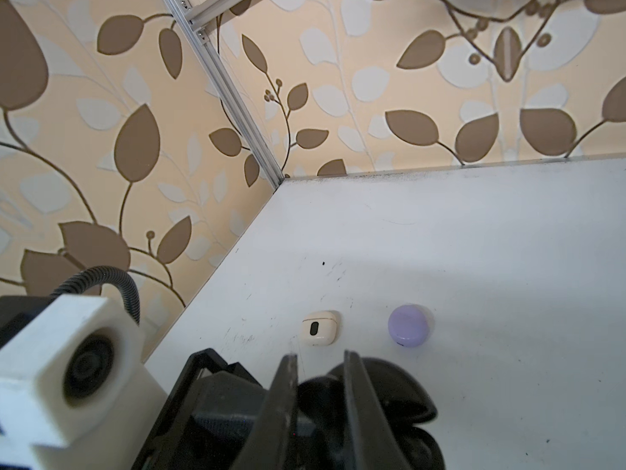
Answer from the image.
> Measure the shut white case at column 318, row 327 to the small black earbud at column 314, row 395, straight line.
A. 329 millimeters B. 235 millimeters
A
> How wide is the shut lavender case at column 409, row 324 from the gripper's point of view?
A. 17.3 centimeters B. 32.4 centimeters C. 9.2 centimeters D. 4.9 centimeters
D
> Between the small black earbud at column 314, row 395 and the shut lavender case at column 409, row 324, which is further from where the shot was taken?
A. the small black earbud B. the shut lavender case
B
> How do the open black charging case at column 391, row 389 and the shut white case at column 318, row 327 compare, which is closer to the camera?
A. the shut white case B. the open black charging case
B
